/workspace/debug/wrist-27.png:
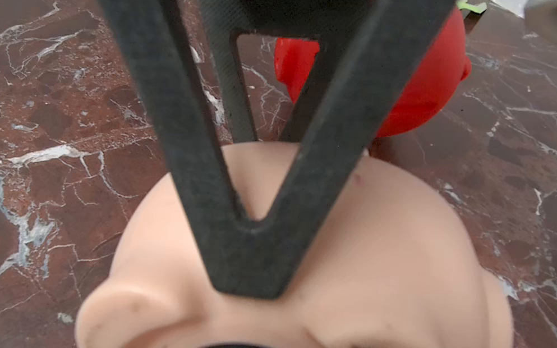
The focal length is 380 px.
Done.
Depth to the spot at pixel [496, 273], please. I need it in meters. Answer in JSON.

{"answer_m": 0.226}

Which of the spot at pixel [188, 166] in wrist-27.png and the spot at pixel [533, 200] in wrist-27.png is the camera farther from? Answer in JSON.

{"answer": "spot at pixel [533, 200] in wrist-27.png"}

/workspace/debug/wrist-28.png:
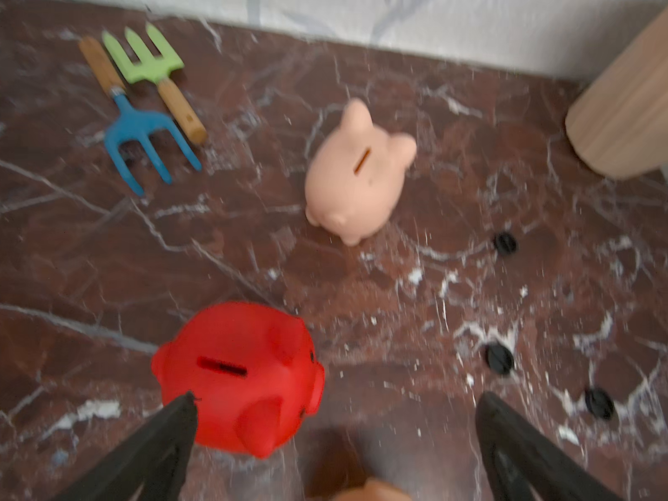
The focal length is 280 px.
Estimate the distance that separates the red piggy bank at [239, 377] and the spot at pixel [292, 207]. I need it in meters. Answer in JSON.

{"answer_m": 0.205}

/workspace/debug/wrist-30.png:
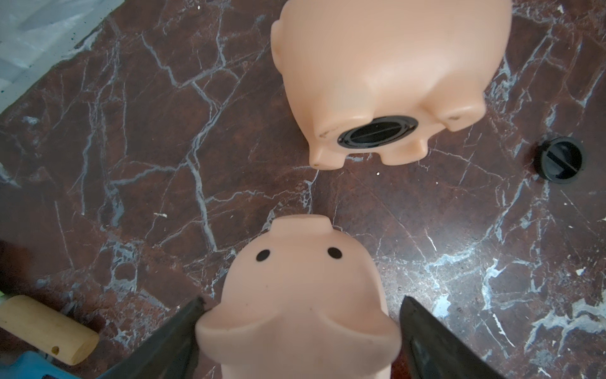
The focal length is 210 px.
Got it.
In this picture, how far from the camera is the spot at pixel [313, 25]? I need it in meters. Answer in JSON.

{"answer_m": 0.090}

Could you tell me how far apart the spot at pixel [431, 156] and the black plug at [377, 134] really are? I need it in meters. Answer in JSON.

{"answer_m": 0.085}

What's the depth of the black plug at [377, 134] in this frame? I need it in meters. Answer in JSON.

{"answer_m": 0.127}

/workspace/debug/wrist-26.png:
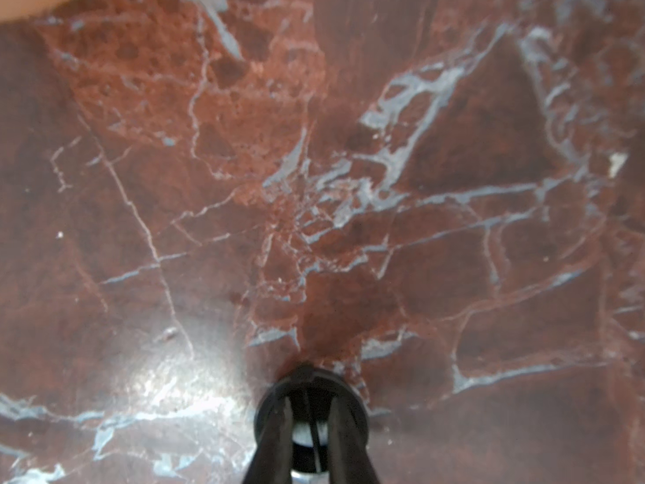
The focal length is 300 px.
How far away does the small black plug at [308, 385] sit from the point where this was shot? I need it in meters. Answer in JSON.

{"answer_m": 0.093}

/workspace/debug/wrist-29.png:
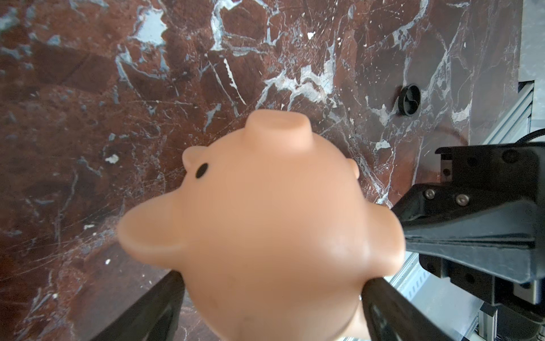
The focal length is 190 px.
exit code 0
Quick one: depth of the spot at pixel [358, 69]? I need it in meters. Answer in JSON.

{"answer_m": 0.194}

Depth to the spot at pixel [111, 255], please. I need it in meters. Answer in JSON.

{"answer_m": 0.127}

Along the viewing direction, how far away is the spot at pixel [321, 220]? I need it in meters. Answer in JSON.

{"answer_m": 0.068}

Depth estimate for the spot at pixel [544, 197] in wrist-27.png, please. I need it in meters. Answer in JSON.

{"answer_m": 0.283}

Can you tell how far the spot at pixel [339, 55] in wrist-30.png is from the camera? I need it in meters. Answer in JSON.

{"answer_m": 0.086}

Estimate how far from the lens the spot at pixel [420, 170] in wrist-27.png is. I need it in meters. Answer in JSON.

{"answer_m": 0.278}

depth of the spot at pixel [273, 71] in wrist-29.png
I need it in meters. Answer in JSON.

{"answer_m": 0.154}

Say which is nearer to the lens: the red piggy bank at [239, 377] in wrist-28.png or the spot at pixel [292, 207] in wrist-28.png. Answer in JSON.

{"answer": "red piggy bank at [239, 377] in wrist-28.png"}

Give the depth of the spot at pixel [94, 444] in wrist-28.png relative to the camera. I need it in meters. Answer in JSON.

{"answer_m": 0.232}

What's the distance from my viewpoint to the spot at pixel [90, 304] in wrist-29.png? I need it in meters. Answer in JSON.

{"answer_m": 0.127}

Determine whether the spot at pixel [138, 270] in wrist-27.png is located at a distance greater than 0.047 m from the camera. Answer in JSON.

{"answer": true}

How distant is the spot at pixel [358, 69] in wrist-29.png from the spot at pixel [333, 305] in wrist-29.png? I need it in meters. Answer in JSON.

{"answer_m": 0.198}

